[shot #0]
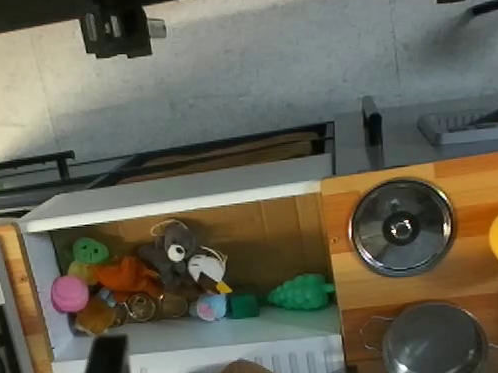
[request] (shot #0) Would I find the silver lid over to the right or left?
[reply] Right.
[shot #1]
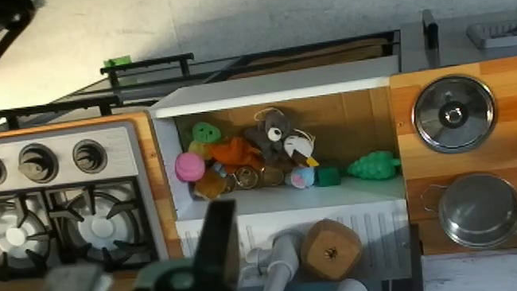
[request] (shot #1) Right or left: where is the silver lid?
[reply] Right.
